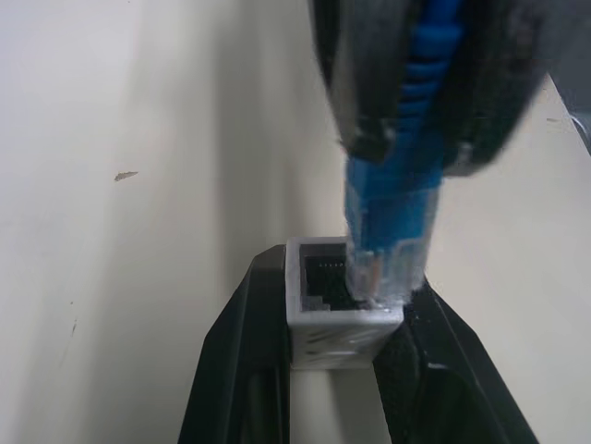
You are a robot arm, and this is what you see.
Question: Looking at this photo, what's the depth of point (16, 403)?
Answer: ~0.082 m

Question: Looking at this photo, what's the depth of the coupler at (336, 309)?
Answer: ~0.069 m

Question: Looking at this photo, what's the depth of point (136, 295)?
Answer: ~0.096 m

